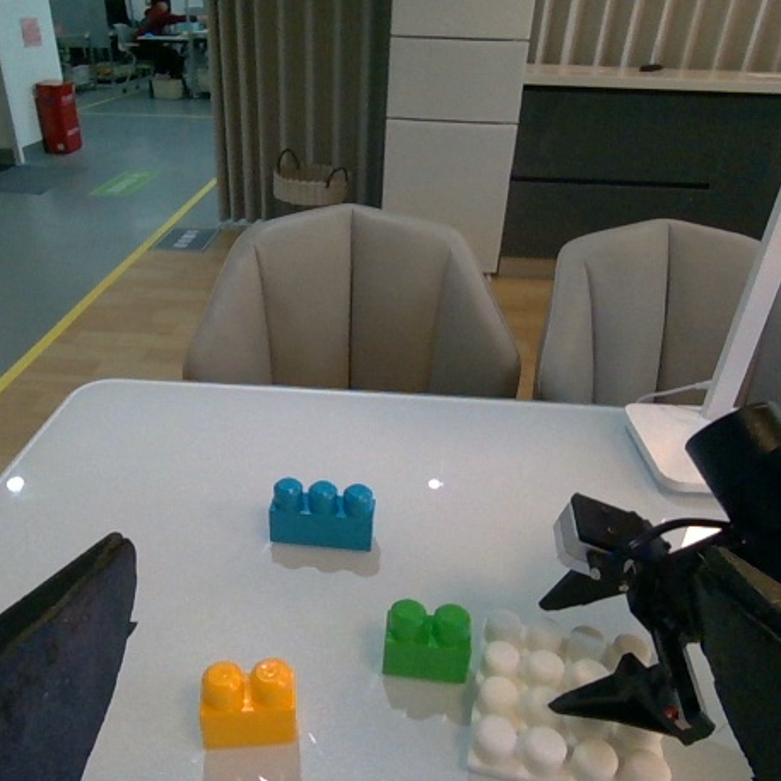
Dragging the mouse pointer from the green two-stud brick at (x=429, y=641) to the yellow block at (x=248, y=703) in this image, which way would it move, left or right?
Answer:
Left.
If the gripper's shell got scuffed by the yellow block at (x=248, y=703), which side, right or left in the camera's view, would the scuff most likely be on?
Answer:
Left.
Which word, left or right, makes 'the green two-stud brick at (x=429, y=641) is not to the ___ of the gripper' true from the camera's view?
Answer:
Left.
